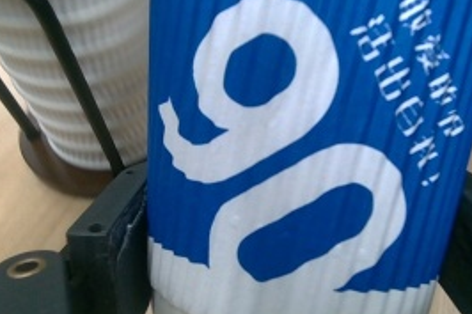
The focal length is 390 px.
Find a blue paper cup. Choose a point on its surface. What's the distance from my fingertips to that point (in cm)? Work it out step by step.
Where the fingertips would meet: at (283, 188), depth ≈ 11.4 cm
Blue paper cup: at (323, 47), depth ≈ 5.3 cm
Ahead = object depth - fingertip depth = 5.3 - 11.4 = -6.1 cm
Right of the fingertips ≈ 0.0 cm
Down from the fingertips ≈ -2.3 cm
Distance = √(ahead² + right² + down²) = √((-6.1)² + 0.0² + (-2.3)²) = 6.5 cm
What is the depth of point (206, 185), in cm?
6.2
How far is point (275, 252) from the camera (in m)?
0.062
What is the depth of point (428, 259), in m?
0.067
